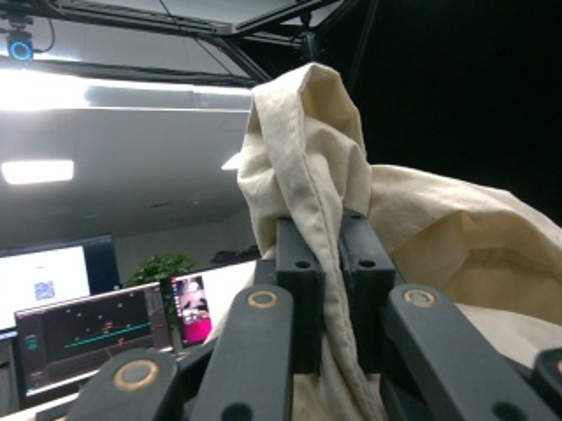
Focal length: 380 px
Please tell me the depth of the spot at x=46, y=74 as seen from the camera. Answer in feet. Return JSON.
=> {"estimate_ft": 5.2}
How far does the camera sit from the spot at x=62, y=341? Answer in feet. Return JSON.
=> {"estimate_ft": 5.6}
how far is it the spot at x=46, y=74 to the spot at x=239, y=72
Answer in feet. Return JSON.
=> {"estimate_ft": 2.6}
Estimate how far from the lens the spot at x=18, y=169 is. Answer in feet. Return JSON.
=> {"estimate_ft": 12.7}
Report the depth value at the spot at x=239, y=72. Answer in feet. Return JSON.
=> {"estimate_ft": 5.7}
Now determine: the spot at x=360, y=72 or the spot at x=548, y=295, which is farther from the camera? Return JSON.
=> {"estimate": "spot at x=360, y=72"}
